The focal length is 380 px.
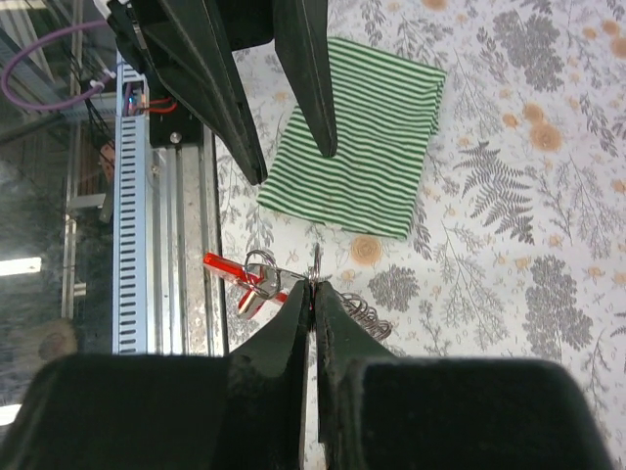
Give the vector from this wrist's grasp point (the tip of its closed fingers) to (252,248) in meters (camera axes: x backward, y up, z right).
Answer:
(-0.336, 0.007, -0.080)

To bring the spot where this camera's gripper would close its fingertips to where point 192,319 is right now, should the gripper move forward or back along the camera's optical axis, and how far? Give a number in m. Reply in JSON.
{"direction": "forward", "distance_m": 0.309}

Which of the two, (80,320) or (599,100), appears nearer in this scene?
(80,320)

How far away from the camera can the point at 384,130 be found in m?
0.523

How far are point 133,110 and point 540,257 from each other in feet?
1.920

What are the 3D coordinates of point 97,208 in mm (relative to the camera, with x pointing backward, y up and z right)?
(-491, 40, -283)

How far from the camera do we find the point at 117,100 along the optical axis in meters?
0.534

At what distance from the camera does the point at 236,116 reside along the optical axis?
141mm

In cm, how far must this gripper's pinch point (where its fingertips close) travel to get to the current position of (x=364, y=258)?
34.3

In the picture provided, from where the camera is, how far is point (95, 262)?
18.57 inches

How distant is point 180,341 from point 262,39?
0.367 m

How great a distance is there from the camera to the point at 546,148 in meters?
0.539

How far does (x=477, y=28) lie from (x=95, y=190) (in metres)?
0.609

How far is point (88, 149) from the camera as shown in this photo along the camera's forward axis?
514 mm

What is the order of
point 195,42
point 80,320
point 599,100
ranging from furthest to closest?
point 599,100 > point 80,320 > point 195,42

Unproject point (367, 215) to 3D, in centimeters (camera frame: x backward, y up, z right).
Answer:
(-48.7, 3.0, 6.4)

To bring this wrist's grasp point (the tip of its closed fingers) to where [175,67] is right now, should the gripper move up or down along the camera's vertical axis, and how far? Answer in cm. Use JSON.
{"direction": "up", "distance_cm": 9.8}

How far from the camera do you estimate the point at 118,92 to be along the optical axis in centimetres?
53.8

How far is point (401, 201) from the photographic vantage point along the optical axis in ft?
1.634

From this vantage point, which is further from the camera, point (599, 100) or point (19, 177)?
point (599, 100)

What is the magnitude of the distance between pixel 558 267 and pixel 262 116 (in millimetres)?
444

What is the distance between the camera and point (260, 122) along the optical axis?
0.531 metres

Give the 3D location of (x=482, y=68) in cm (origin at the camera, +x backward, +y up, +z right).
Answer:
(-57.1, 25.8, 25.0)

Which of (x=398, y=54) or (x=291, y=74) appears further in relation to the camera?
(x=398, y=54)

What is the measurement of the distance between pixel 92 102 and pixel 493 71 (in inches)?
23.07

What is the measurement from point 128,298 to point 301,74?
0.402m

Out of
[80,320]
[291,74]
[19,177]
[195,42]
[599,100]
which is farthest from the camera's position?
[599,100]
